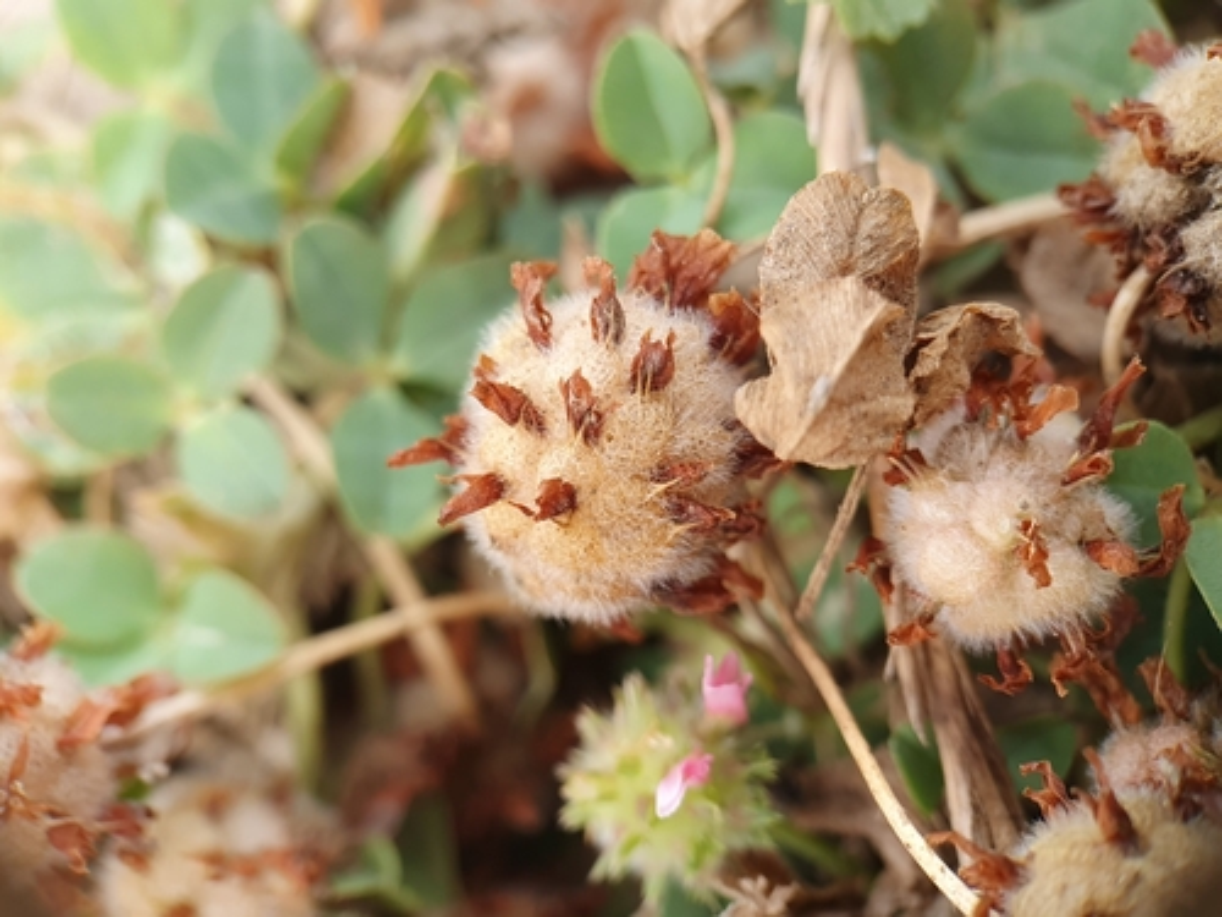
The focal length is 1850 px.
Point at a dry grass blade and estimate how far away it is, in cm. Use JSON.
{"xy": [372, 551], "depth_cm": 8.5}
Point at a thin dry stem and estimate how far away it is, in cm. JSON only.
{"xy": [318, 656], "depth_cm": 8.2}
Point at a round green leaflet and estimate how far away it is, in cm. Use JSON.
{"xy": [91, 585], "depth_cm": 8.3}
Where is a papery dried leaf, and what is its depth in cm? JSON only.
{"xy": [837, 324], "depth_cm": 5.9}
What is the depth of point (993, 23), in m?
0.081
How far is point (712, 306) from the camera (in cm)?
6.4
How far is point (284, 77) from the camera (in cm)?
8.6
